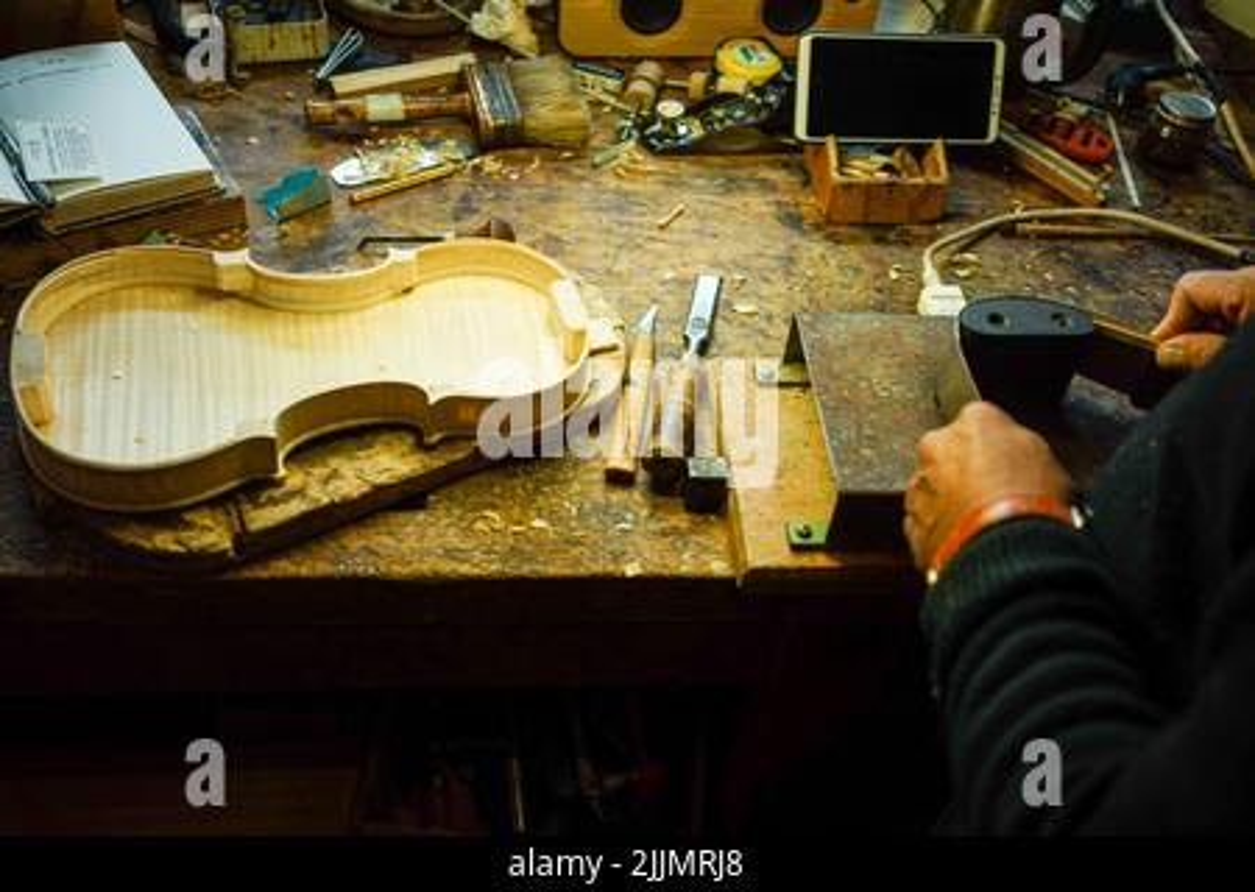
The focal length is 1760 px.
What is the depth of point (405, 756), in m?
1.28
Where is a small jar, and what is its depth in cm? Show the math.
Pixel: (1178, 129)
Opposite edges: (1150, 160), (1206, 98)
Span in pixels = √((1206 - 1150)² + (160 - 98)²) = 84 px
True span ≈ 6.3 cm
Distance = focal length · true span / span in pixels = 1760 · 6.3 / 84 = 132.0 cm
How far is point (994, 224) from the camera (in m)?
1.26
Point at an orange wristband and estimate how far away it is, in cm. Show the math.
Pixel: (999, 517)
Opposite edges: (932, 556), (1072, 505)
Span in pixels = √((1072 - 932)² + (556 - 505)²) = 149 px
True span ≈ 7.7 cm
Distance = focal length · true span / span in pixels = 1760 · 7.7 / 149 = 91.0 cm
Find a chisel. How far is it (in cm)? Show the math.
Pixel: (684, 391)
Opposite edges: (659, 491), (709, 277)
Span in pixels = √((709 - 659)² + (491 - 277)²) = 220 px
True span ≈ 13.4 cm
Distance = focal length · true span / span in pixels = 1760 · 13.4 / 220 = 107.2 cm
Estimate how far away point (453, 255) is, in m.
1.11
